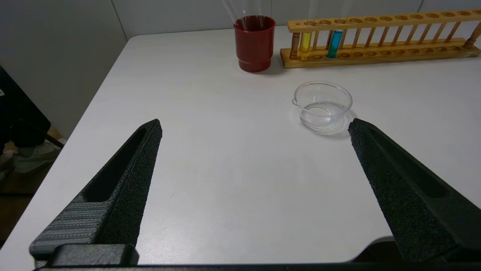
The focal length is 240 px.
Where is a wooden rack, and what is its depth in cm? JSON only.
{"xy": [380, 52], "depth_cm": 50.8}
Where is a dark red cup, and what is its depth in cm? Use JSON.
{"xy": [254, 33], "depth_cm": 44.6}
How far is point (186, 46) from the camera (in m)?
0.596
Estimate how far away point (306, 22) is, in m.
0.457
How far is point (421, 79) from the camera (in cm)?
45.7
